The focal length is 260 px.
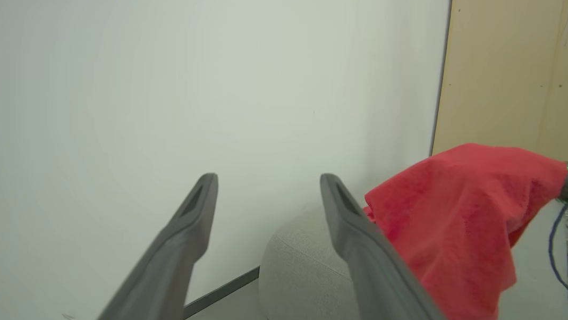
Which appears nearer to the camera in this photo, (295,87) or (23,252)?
(23,252)

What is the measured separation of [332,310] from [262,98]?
640 millimetres

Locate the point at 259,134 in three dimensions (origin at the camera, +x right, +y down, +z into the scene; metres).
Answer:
(-0.086, -0.086, 0.885)

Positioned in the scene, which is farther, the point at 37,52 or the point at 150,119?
the point at 150,119

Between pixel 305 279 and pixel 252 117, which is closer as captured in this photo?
pixel 305 279

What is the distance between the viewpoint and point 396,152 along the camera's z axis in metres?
1.542

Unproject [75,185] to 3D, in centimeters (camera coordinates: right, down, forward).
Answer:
(-49.2, 6.1, 57.6)

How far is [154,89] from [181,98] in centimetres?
7.3

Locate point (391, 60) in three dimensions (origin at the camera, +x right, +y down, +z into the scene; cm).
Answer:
(53.5, -49.5, 130.5)

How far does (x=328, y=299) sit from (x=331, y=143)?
70.5cm

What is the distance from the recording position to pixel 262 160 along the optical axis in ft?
3.016

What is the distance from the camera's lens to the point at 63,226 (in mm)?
570

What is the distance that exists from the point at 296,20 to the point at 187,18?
0.382 meters

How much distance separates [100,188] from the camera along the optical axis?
611 millimetres

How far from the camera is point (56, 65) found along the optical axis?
513 millimetres

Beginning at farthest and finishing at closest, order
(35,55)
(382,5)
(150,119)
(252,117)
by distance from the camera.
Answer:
(382,5) → (252,117) → (150,119) → (35,55)

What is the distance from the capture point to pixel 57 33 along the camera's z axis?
50.3cm

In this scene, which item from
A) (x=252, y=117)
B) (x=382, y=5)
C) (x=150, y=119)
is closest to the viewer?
(x=150, y=119)

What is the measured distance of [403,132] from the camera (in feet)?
5.054

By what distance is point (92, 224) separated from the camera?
0.610 m

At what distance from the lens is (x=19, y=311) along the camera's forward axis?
0.531 m

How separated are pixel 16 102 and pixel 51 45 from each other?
136 millimetres

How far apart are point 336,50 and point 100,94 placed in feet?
2.741
